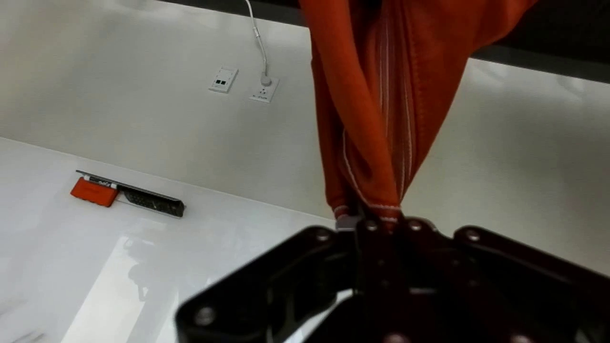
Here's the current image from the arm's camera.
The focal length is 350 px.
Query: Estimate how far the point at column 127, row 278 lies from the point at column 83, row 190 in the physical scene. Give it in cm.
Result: about 28.6 cm
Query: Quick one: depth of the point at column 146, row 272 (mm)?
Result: about 870 mm
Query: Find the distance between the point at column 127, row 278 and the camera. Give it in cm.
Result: about 86.2 cm
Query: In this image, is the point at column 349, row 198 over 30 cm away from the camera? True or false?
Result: false
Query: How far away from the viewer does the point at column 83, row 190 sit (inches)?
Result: about 37.6 in
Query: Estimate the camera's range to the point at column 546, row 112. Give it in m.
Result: about 1.165 m
